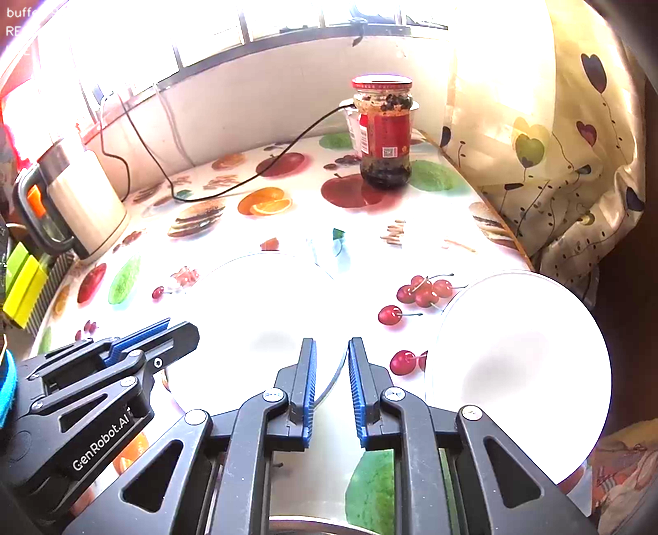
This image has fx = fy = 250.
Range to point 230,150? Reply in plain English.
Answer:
Looking through the camera, point 230,150 is about 451 mm away.
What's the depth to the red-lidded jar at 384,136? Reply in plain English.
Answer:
The range from the camera to the red-lidded jar at 384,136 is 238 mm.
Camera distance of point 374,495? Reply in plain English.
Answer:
The range from the camera to point 374,495 is 111 mm.
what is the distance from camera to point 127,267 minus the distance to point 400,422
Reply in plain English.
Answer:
The depth of point 127,267 minus the depth of point 400,422 comes out to 215 mm.
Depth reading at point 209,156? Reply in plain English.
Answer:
Point 209,156 has a depth from the camera of 454 mm.
